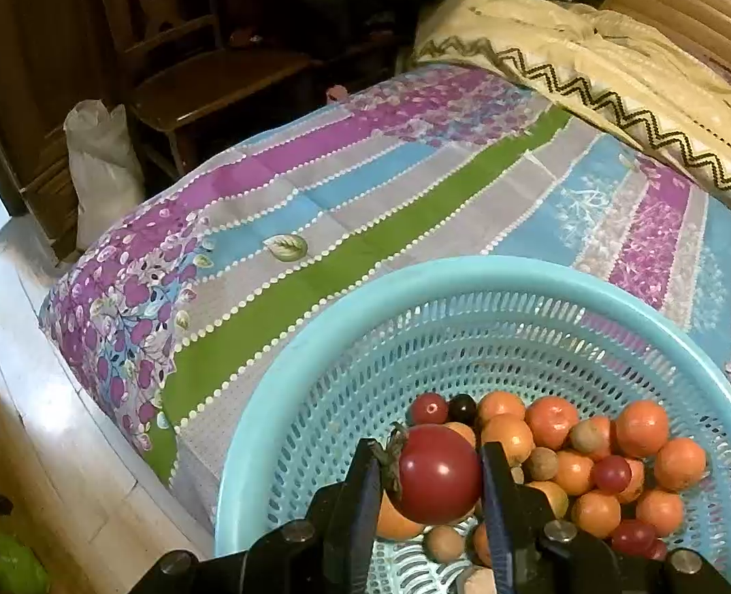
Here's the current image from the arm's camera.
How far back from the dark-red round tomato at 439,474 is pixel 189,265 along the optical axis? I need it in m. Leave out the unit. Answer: 0.262
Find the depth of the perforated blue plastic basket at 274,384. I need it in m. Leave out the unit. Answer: 0.195
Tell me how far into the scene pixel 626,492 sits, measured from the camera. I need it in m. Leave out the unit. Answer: 0.236
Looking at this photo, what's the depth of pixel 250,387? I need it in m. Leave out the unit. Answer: 0.307
